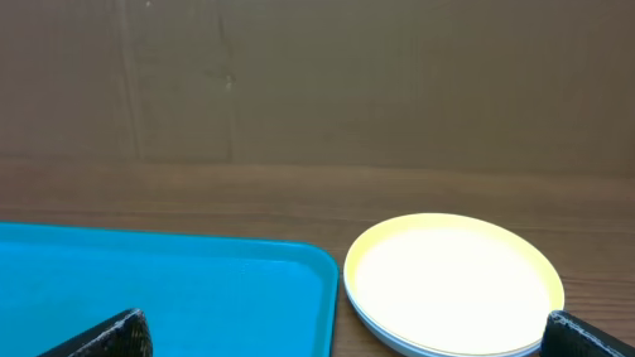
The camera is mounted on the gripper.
What distance is the spot at pixel 399,56 from the camera at?
(A) 168 millimeters
(B) 250 millimeters
(C) 373 millimeters
(D) 557 millimeters
D
dist the spot at pixel 399,56 to the spot at pixel 283,81?
(A) 64 millimeters
(B) 103 millimeters
(C) 167 millimeters
(D) 39 millimeters
C
Could you estimate how far the spot at pixel 42,263 is from the camera?
(A) 702 millimeters
(B) 412 millimeters
B
